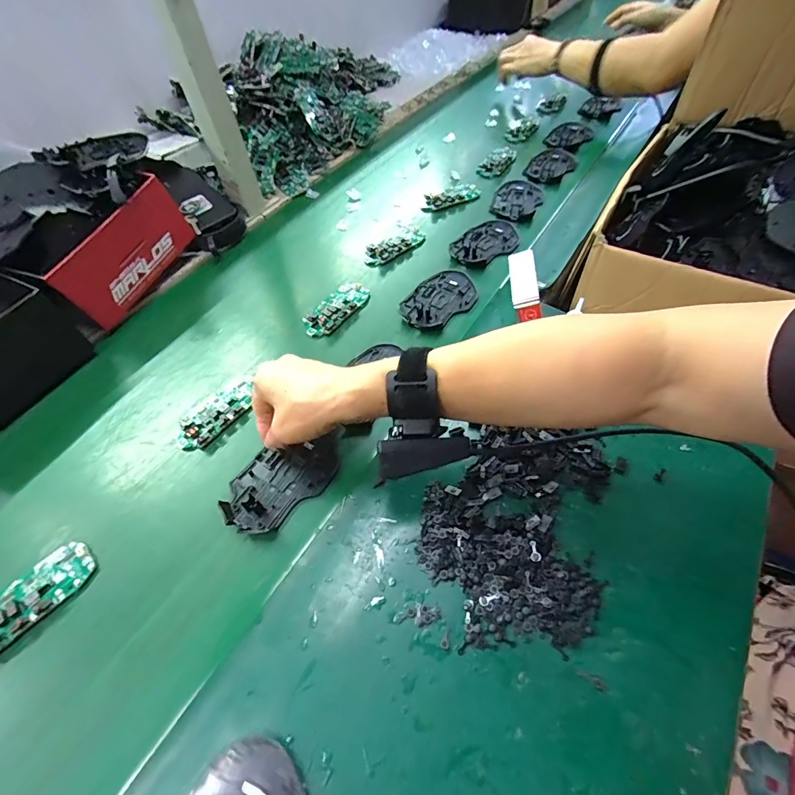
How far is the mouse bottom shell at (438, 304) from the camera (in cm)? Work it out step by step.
Endpoints: (406, 322), (470, 279)
Physical span ≈ 9.6 cm
Span in pixels = √((470 − 406)² + (322 − 279)²) = 77 px
Focal length ≈ 410 px
Depth = focal length × physical span / span in pixels = 410 × 9.6 / 77 = 51.1 cm
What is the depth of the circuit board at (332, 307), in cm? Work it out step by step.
Endpoints: (306, 334), (363, 287)
Physical span ≈ 9.2 cm
Span in pixels = √((363 − 306)² + (334 − 287)²) = 74 px
Depth = focal length × physical span / span in pixels = 410 × 9.2 / 74 = 51.0 cm
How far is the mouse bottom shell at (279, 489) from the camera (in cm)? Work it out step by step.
Endpoints: (225, 523), (337, 430)
Physical span ≈ 13.2 cm
Span in pixels = √((337 − 225)² + (523 − 430)²) = 146 px
Depth = focal length × physical span / span in pixels = 410 × 13.2 / 146 = 37.1 cm
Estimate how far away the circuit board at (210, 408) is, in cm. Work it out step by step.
Endpoints: (177, 445), (253, 380)
Physical span ≈ 10.3 cm
Span in pixels = √((253 − 177)² + (445 − 380)²) = 100 px
Depth = focal length × physical span / span in pixels = 410 × 10.3 / 100 = 42.2 cm
